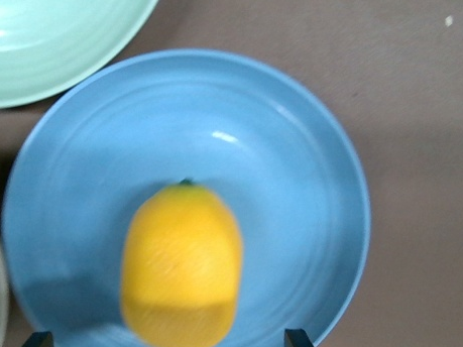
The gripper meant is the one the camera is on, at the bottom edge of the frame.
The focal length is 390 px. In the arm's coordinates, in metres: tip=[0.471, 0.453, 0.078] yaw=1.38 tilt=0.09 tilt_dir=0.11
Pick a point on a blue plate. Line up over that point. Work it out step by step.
Blue plate: at (294, 163)
Going straight down, the gripper lands at: (170, 316)
Offset right in the picture: about 0.070 m
Offset up in the picture: about 0.063 m
Picture right, in the arm's axes = (cos(yaw), sin(yaw)) = (cos(1.38), sin(1.38)) = (0.190, 0.982)
Picture up, in the arm's axes = (-sin(yaw), cos(yaw)) = (-0.982, 0.190)
Move = offset right * picture right + offset up * picture up = 0.070 * (0.190, 0.982) + 0.063 * (-0.982, 0.190) = (-0.049, 0.081) m
Goal = tip + move = (0.471, 0.453) + (-0.049, 0.081) = (0.422, 0.534) m
Distance to move = sqrt((-0.049)^2 + 0.081^2) = 0.095 m
Lined up already (within 0.02 m)? 0.095 >= 0.02, so no
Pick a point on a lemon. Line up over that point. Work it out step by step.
Lemon: at (181, 267)
Going straight down, the gripper lands at: (170, 316)
Offset right in the picture: about 0.005 m
Offset up in the picture: about 0.023 m
Picture right, in the arm's axes = (cos(yaw), sin(yaw)) = (cos(1.38), sin(1.38)) = (0.190, 0.982)
Picture up, in the arm's axes = (-sin(yaw), cos(yaw)) = (-0.982, 0.190)
Move = offset right * picture right + offset up * picture up = 0.005 * (0.190, 0.982) + 0.023 * (-0.982, 0.190) = (-0.022, 0.009) m
Goal = tip + move = (0.471, 0.453) + (-0.022, 0.009) = (0.449, 0.462) m
Distance to move = sqrt((-0.022)^2 + 0.009^2) = 0.024 m
Lined up already (within 0.02 m)? 0.024 >= 0.02, so no
